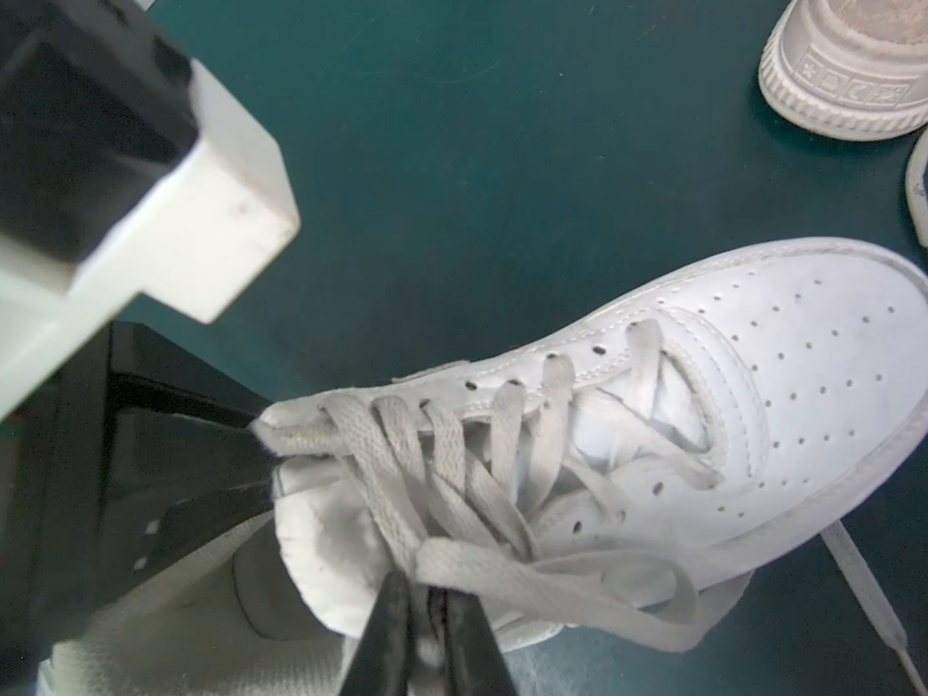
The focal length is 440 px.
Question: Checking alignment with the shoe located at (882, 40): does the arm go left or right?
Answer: Easy: right.

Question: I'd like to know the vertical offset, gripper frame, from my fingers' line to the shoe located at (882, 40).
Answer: Go 0.113 metres up.

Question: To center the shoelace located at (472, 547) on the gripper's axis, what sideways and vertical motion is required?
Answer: Approximately 0.007 metres to the right and 0.016 metres up.

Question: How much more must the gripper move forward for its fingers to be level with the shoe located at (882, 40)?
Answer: About 0.152 metres along the axis.

